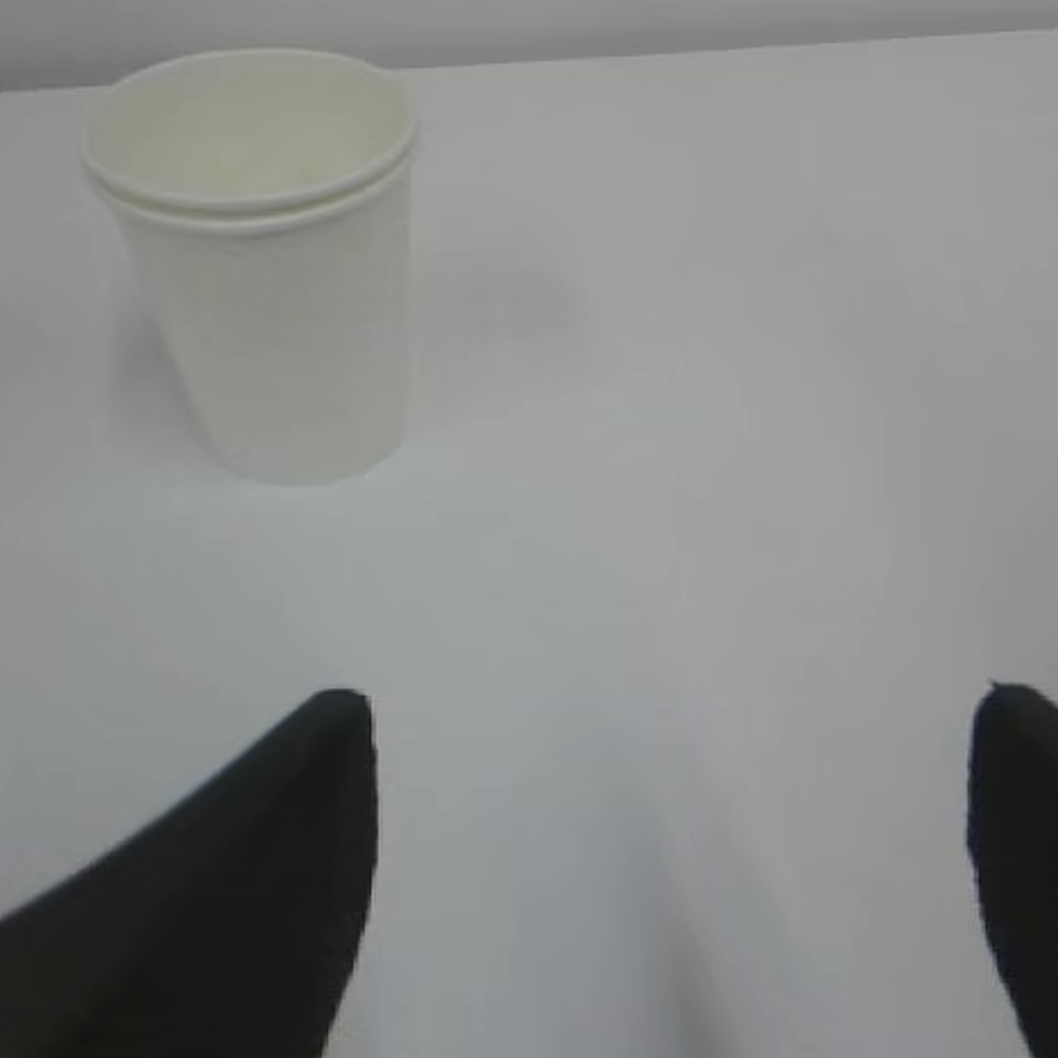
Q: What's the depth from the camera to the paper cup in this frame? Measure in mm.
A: ~235 mm
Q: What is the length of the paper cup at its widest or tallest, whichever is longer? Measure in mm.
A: ~104 mm
